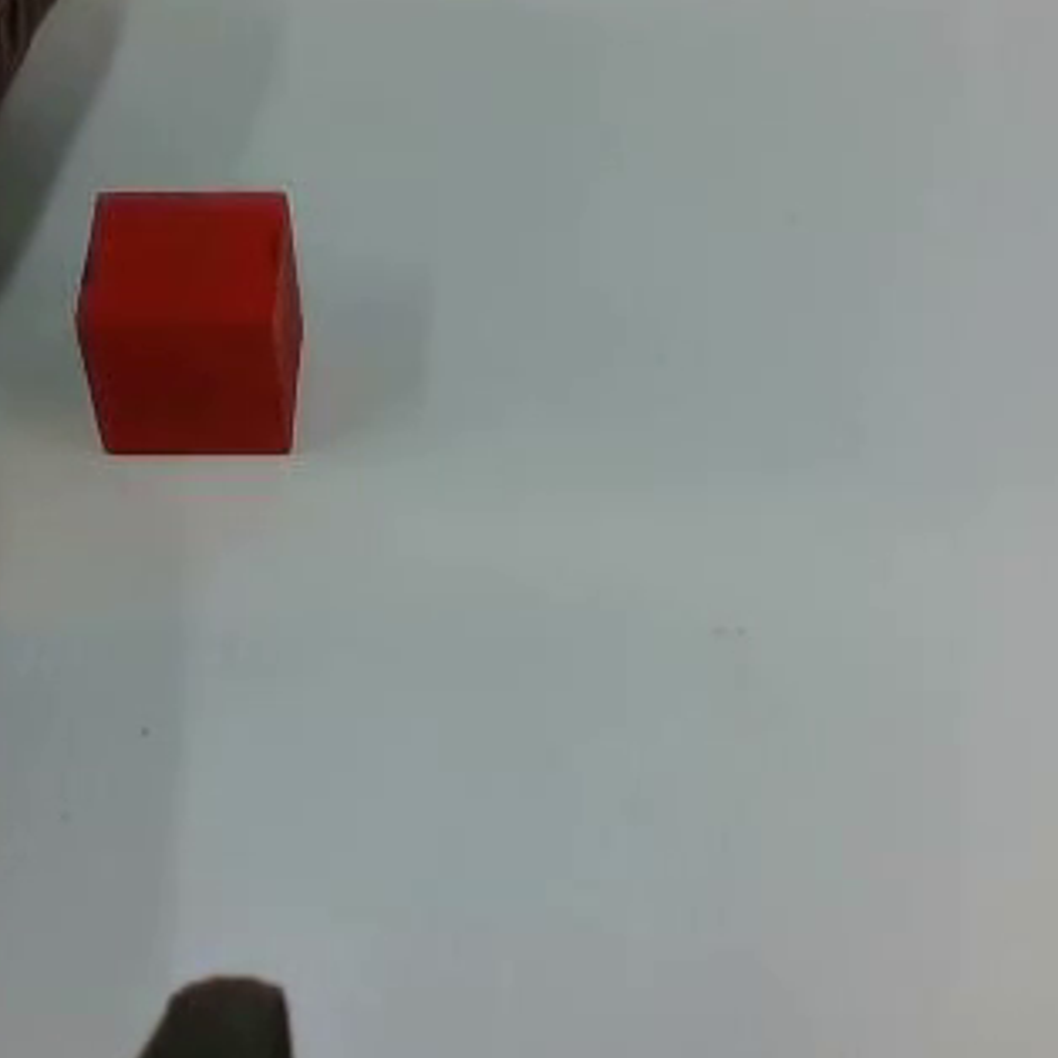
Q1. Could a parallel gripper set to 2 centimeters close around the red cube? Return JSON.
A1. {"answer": false}

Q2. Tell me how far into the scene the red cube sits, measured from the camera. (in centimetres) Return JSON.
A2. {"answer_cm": 49.8}

